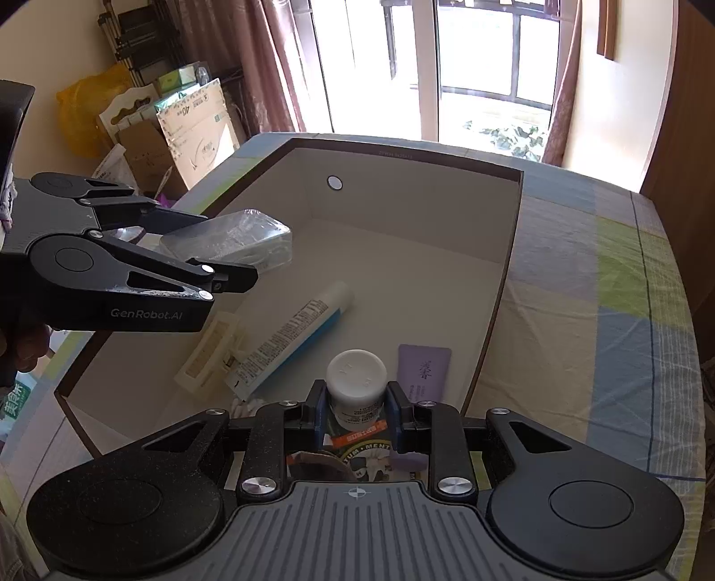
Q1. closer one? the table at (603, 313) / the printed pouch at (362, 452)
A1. the printed pouch

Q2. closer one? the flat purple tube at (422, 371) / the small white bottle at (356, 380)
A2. the small white bottle

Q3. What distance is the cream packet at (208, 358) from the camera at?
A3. 27.7 cm

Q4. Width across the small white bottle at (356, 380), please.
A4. 2.2 cm

